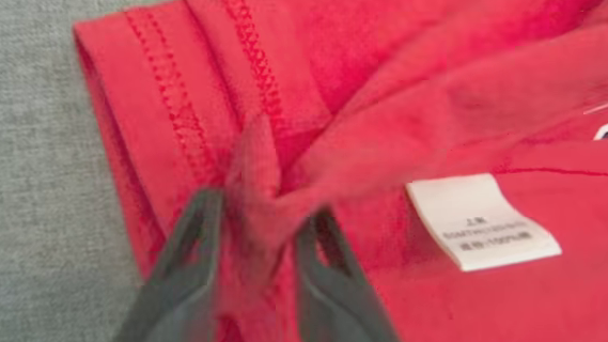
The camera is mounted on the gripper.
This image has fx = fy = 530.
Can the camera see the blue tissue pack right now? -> No
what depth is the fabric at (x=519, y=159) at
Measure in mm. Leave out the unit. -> 167
